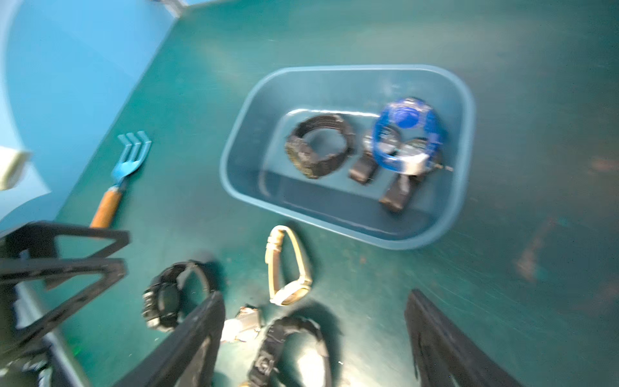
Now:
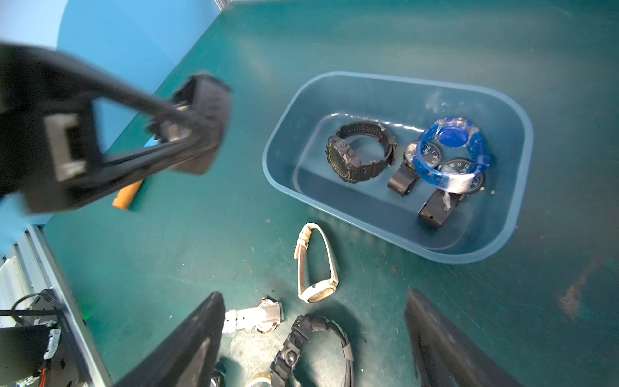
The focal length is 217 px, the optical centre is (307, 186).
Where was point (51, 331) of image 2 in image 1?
[42, 372]
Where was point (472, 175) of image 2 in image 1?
[425, 155]
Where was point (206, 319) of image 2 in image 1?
on the gripper
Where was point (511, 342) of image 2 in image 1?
[475, 313]
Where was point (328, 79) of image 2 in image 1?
[279, 77]
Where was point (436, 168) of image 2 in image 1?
[392, 153]
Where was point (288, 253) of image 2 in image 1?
[262, 258]
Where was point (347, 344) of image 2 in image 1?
[321, 341]
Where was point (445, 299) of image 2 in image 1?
[413, 281]
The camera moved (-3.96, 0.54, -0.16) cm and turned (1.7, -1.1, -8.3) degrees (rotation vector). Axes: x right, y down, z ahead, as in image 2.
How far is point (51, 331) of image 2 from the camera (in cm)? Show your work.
In image 1: (42, 372)
Lens distortion: small, but non-square pixels can throw off triangulation
Depth ≈ 32.5 cm
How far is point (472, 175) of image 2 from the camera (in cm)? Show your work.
In image 1: (425, 155)
Lens distortion: small
Without the rotation = (425, 155) rotated by (-1.7, 1.1, 8.3) degrees = (433, 179)
Parallax in x = 433 - 472 = -39 px
Pixels from centre = 433 - 307 = 126 px
Depth = (focal length × move right - pixels from centre × move ahead) / parallax = (217 × (-3.96) - 126 × (-0.16)) / (-39) = (-859.32 - (-20.16)) / (-39) = -839.16 / (-39) = 21.5 cm
